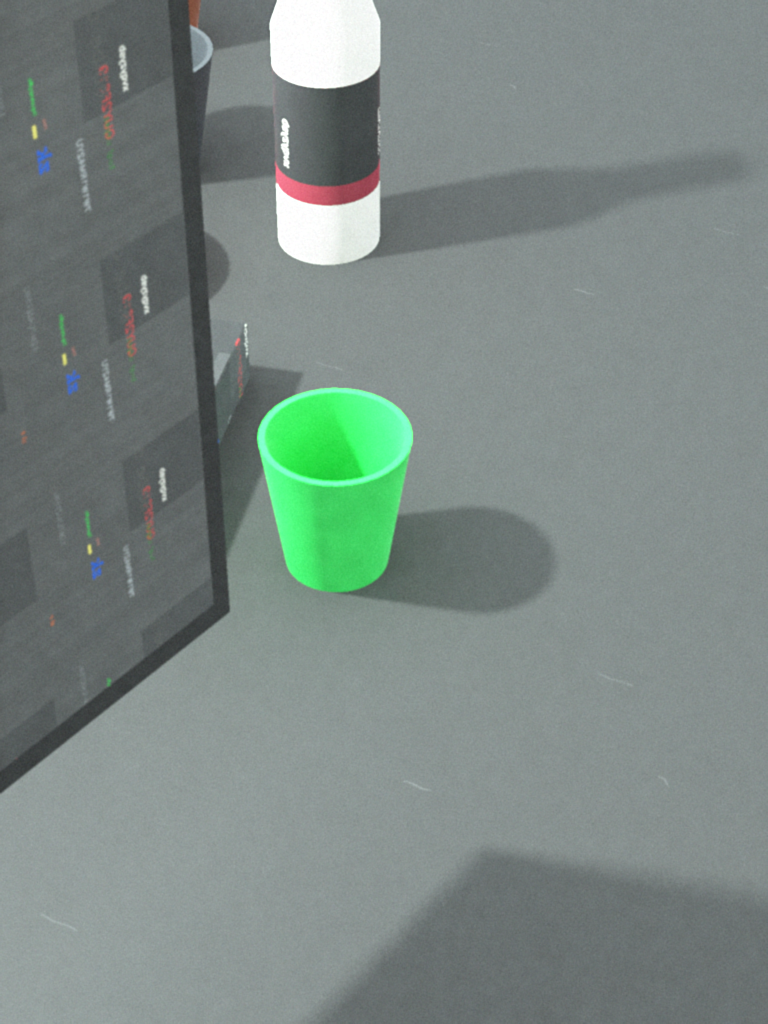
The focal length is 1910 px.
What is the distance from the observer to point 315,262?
1.117 metres

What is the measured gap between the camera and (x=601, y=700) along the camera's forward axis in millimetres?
857

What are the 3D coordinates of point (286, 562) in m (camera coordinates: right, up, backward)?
(-0.047, -0.024, -0.922)

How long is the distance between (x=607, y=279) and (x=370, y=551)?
29.5 cm

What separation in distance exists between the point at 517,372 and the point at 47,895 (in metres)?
0.409

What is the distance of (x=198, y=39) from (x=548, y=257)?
255 mm

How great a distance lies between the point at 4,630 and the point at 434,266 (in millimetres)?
548

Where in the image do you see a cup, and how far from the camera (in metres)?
(335, 515), 0.866 metres

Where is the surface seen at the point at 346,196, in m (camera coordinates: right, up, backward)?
(-0.021, 0.180, -1.088)

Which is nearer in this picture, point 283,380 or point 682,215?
point 283,380

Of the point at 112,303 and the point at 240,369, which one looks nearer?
the point at 112,303

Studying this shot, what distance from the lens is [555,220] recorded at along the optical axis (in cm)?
115.3

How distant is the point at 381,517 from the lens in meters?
0.880

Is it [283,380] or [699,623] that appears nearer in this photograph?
[699,623]

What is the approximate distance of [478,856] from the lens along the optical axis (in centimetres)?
79.1

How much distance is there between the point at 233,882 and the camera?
780 millimetres

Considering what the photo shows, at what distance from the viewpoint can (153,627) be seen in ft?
2.263

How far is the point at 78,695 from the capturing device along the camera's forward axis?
67.1 centimetres
